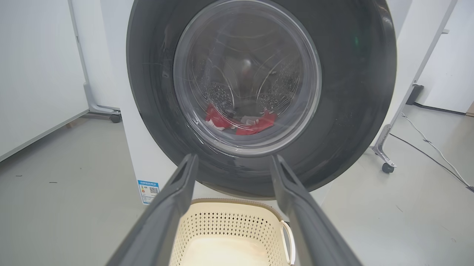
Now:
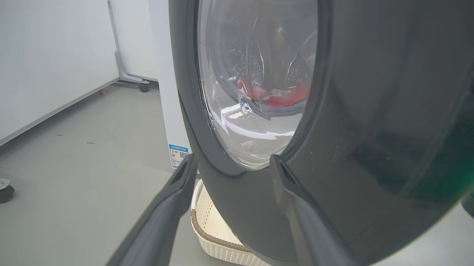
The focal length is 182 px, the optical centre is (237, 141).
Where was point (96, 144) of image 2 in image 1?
[60, 183]
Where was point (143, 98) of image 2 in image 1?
[113, 130]
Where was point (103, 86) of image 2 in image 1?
[71, 119]
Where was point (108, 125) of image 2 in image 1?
[74, 160]
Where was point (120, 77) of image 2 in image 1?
[89, 108]
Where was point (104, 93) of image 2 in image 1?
[72, 126]
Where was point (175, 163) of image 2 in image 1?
[145, 199]
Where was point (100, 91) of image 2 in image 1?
[68, 125]
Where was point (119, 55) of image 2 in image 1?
[88, 87]
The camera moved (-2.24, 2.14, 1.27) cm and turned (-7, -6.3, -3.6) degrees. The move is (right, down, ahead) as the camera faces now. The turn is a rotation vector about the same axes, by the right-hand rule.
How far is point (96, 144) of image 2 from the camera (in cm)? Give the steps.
Same point in image 1: (60, 183)
Lens distortion: too large to triangulate
Estimated depth ≈ 69.1 cm
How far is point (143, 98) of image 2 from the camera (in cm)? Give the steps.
Same point in image 1: (113, 130)
Lens distortion: small
Corrected for the turn = (113, 130) rotated by (7, 6.3, 3.6) degrees = (140, 102)
Parallax in y = 102 − 98 = 4 px, too small to triangulate
Estimated depth ≈ 100.2 cm
